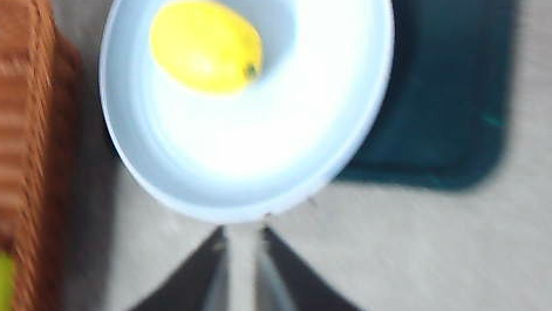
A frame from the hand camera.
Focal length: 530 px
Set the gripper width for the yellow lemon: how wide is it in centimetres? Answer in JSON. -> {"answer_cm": 6.6}
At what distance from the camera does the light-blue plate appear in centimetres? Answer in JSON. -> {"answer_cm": 30.9}
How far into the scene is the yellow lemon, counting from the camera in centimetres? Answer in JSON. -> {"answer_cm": 28.4}
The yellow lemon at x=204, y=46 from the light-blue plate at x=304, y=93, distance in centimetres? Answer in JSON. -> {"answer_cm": 6.6}
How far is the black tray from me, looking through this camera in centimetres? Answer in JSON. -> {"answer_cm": 27.8}
